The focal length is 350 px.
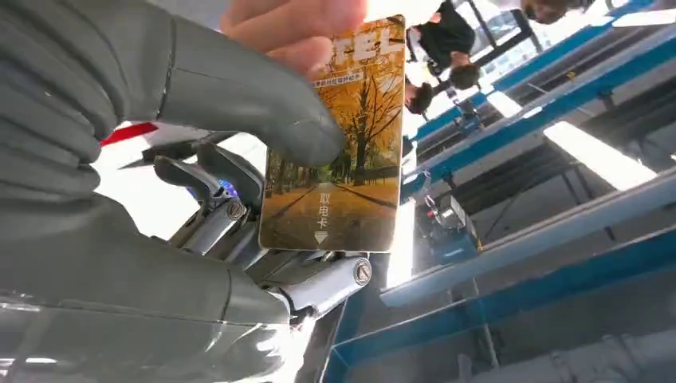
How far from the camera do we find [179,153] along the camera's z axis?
4.079ft

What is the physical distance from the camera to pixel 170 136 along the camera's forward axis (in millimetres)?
1242

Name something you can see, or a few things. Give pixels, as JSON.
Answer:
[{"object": "card", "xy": [340, 152]}]
